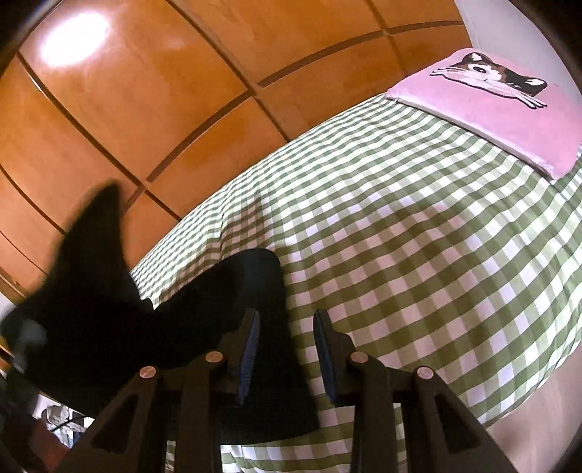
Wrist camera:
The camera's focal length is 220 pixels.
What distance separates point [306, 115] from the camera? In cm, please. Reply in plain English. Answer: Point [306, 115] lies at roughly 46.7 cm from the camera.
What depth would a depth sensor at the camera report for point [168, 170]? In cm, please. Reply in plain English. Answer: Point [168, 170] has a depth from the camera of 49.3 cm.
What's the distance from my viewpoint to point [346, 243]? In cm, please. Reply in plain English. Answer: The depth at point [346, 243] is 22.8 cm.
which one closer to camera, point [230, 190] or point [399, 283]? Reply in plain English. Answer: Point [230, 190] and point [399, 283] differ in depth, and the closer of them is point [399, 283].
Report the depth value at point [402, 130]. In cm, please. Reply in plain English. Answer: Measured from the camera, point [402, 130] is 29.3 cm away.
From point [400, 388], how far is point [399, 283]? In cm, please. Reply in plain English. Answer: The direct distance between point [400, 388] and point [399, 283] works out to 12.5 cm.
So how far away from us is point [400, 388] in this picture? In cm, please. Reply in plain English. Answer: The image puts point [400, 388] at a depth of 6.1 cm.
